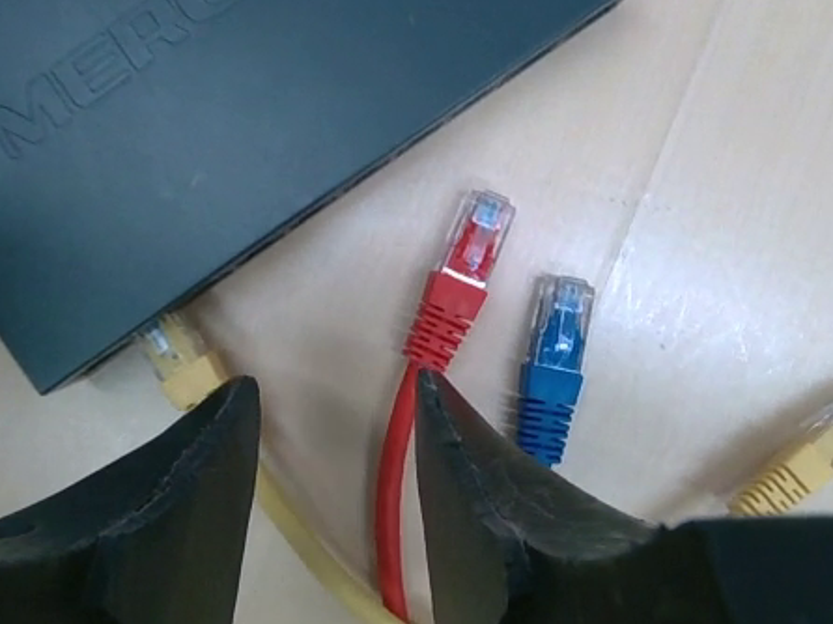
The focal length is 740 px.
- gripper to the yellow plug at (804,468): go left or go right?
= right
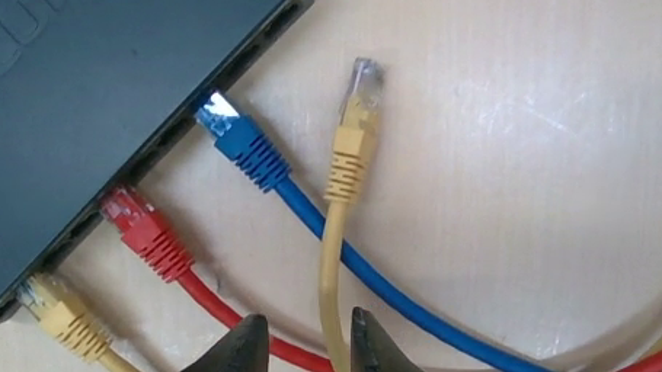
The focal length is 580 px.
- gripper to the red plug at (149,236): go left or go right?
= left
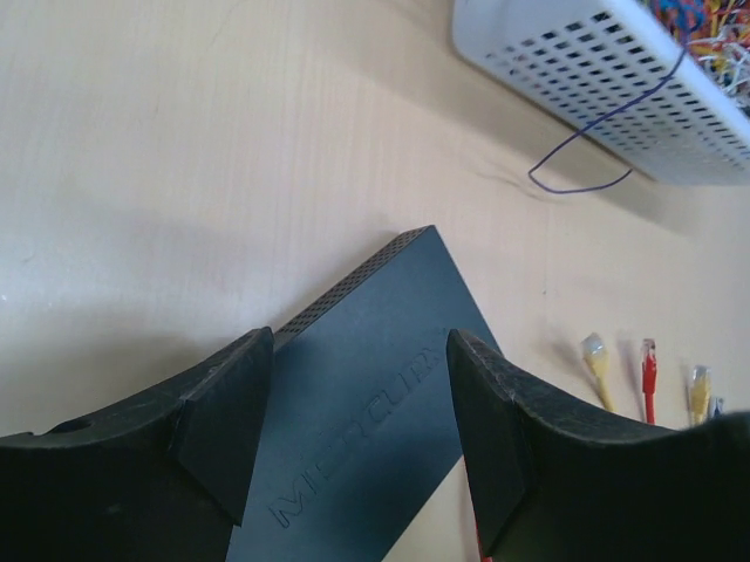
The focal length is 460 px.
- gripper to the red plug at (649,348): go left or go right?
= right
